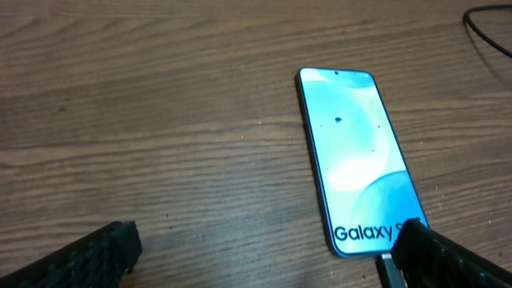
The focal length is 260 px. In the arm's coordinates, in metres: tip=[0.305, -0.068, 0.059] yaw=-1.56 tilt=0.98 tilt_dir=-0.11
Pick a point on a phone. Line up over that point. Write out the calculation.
Phone: at (369, 200)
Spot straight below the gripper: (233, 257)
Offset right in the image ≈ 0.092 m
Offset up in the image ≈ 0.039 m
Image right, in the arm's axes = (cos(yaw), sin(yaw)) = (cos(-1.56), sin(-1.56)) = (0.011, -1.000)
Image up, in the arm's axes = (-sin(yaw), cos(yaw)) = (1.000, 0.011)
Move = offset right · image right + offset up · image up = 0.092 · (0.011, -1.000) + 0.039 · (1.000, 0.011) = (0.040, -0.092) m
Goal = tip + move = (0.305, -0.068) + (0.040, -0.092) = (0.345, -0.160) m
Distance to move = √(0.040² + (-0.092)²) = 0.100 m
Lined up already (within 0.02 m)? 0.100 ≥ 0.02, so no
